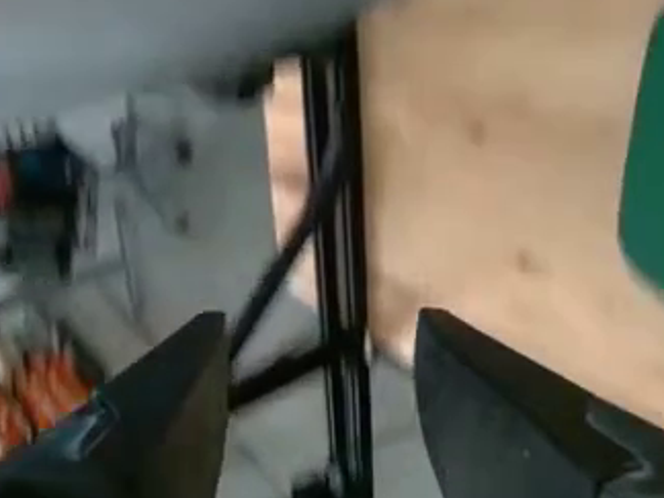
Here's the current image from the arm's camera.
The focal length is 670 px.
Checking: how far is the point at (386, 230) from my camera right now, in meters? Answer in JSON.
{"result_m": 0.728}
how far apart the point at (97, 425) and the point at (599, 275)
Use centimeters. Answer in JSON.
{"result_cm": 52.6}
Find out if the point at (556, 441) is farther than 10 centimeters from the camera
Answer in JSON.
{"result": false}
